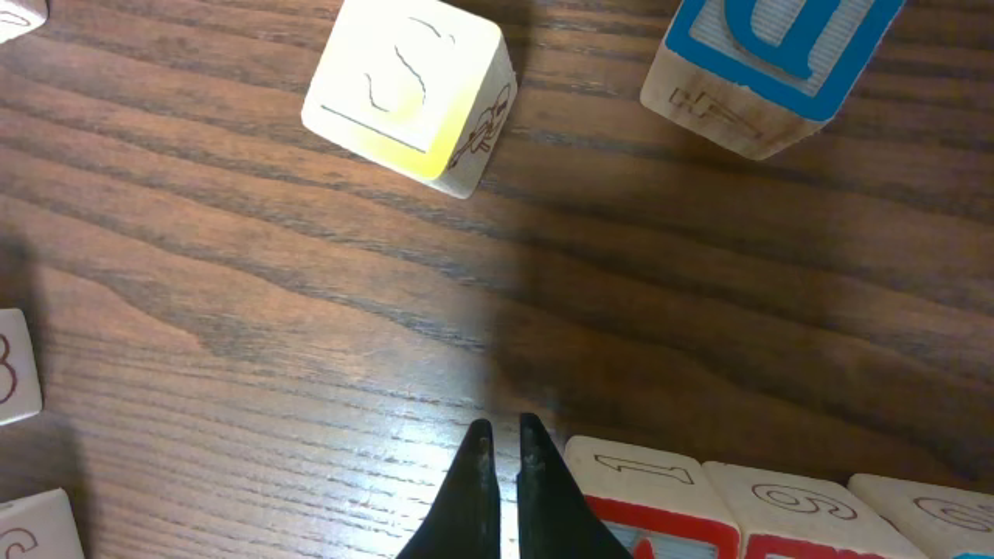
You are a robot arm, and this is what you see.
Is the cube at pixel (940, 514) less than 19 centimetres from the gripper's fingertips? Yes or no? yes
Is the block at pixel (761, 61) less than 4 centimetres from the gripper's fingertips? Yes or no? no
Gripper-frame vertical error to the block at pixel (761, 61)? up by 6.9 centimetres
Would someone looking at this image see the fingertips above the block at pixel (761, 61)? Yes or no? no
